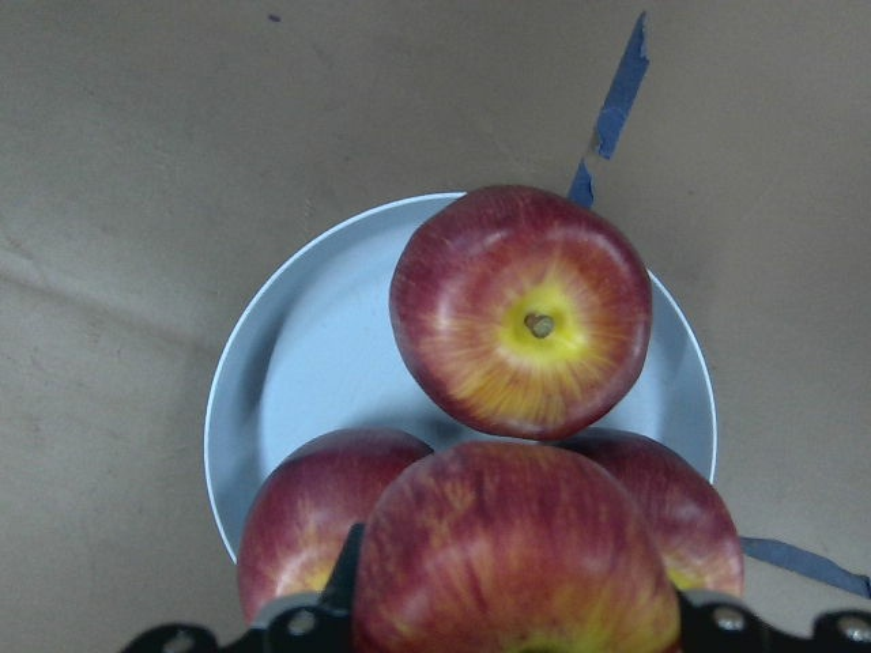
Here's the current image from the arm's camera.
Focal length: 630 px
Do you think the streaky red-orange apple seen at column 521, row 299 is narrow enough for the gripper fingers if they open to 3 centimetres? no
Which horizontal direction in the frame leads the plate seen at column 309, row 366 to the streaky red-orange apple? right
